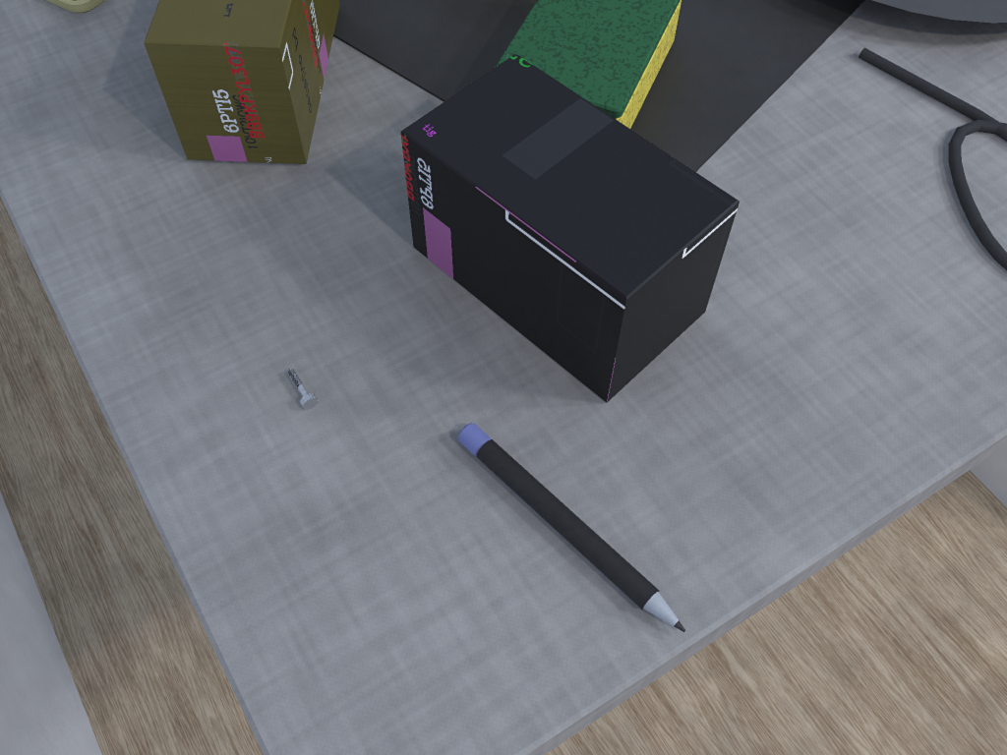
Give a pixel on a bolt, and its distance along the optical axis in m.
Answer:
(306,396), 0.409 m

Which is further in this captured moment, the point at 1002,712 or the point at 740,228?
the point at 1002,712

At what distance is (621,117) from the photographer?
0.468 meters

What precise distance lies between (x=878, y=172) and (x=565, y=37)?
17.2 centimetres

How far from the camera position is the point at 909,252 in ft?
1.518

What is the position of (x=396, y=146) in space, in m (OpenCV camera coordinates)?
(-0.055, -0.119, 0.498)

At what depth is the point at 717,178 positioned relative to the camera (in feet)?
1.599

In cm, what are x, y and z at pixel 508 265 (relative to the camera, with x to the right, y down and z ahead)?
(0.2, -4.7, 40.3)

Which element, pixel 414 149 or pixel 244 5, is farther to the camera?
pixel 244 5

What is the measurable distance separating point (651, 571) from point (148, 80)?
374mm

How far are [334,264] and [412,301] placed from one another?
0.043m

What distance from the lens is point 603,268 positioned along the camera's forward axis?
1.182 ft

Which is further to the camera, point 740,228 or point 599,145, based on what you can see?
point 740,228

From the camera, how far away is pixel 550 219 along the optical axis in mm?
373

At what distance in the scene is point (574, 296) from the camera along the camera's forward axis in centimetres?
37.9

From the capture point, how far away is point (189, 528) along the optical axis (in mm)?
385

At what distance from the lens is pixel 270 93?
449 mm

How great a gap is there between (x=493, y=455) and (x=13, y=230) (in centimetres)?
127.7
